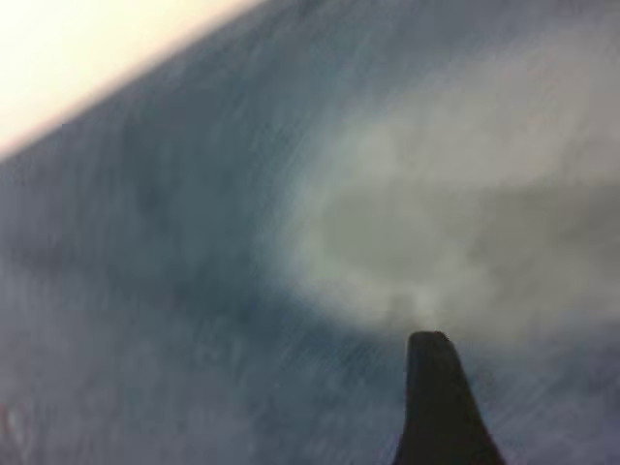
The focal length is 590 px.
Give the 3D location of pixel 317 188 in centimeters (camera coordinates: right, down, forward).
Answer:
(0.0, -1.7, 19.6)

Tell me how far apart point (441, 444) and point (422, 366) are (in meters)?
0.03

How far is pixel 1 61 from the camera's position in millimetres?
216

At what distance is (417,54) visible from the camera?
19.7 centimetres

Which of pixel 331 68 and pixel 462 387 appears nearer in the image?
pixel 462 387

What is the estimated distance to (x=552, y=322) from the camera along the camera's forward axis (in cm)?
17.8

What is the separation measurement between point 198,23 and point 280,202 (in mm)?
71

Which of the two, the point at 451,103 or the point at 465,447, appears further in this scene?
the point at 451,103

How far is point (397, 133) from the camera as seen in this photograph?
0.19m

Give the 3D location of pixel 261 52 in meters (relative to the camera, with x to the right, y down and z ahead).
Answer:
(-0.019, -0.065, 0.205)

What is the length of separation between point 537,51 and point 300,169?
3.33 inches

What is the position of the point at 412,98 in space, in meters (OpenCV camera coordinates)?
(0.031, -0.046, 0.195)

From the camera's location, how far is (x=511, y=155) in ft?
0.62

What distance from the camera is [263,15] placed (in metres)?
0.21

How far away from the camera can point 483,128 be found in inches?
7.49

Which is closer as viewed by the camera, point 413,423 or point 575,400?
point 413,423

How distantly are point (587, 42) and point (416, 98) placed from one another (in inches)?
2.23

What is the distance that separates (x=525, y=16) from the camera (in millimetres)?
195

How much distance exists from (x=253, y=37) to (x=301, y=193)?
2.29 inches

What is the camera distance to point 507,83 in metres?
0.19
